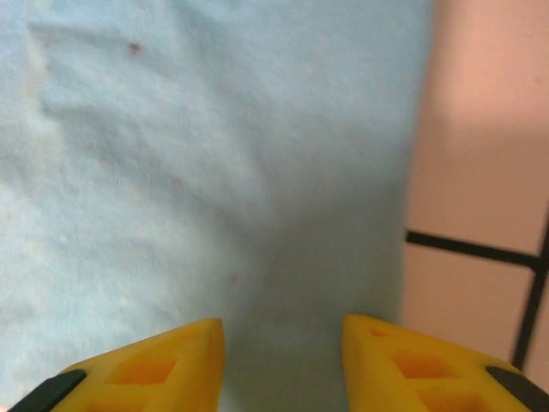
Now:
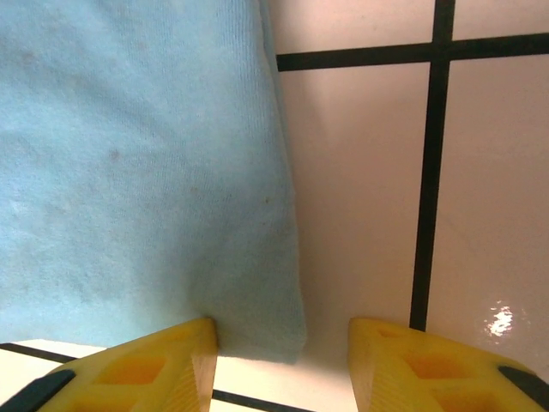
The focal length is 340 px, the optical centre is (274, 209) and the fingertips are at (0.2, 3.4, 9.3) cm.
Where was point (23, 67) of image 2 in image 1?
[171, 189]
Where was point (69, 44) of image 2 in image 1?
[216, 179]
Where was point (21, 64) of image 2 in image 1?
[170, 187]
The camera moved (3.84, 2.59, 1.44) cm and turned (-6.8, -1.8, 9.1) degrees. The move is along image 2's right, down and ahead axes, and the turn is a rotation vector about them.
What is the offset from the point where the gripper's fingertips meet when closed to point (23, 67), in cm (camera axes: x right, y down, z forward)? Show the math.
In image 1: (171, 189)
Lens distortion: small
Corrected for the turn = (171, 189) rotated by (6.8, 1.8, -9.1) degrees = (176, 164)
Shift in x = 176 - 23 = 153 px
Pixels from centre = 176 - 274 = -98 px
Depth = (focal length · move right - pixels from centre · move ahead) / shift = (340 · 3.84 - (-98) · 1.44) / 153 = (1305.6 - (-141.12)) / 153 = 1446.72 / 153 = 9.5 cm
Right of the camera = (x - centre x) · depth / focal length = (23 - 274) · 9.5 / 340 = -7.0 cm
Down from the camera = (y - centre y) · depth / focal length = (67 - 209) · 9.5 / 340 = -4.0 cm
From the fingertips = (right, down, depth) - fingertips = (-7.0, -4.0, 9.5) - (0.2, 3.4, 9.3) = (-7.2, -7.4, 0.2) cm
Between the fingers? no
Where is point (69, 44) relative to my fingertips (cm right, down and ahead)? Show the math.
In image 1: (216, 179)
Lens distortion: small
Corrected for the turn = (216, 179) rotated by (6.8, 1.8, -9.1) degrees = (219, 147)
Shift in x = 219 - 69 = 150 px
Pixels from centre = 219 - 274 = -55 px
Depth = (focal length · move right - pixels from centre · move ahead) / shift = (340 · 3.84 - (-55) · 1.44) / 150 = (1305.6 - (-79.2)) / 150 = 1384.8 / 150 = 9.2 cm
Right of the camera = (x - centre x) · depth / focal length = (69 - 274) · 9.2 / 340 = -5.5 cm
Down from the camera = (y - centre y) · depth / focal length = (44 - 209) · 9.2 / 340 = -4.5 cm
From the fingertips = (right, down, depth) - fingertips = (-5.5, -4.5, 9.2) - (0.2, 3.4, 9.3) = (-5.7, -7.9, -0.1) cm
Between the fingers? no
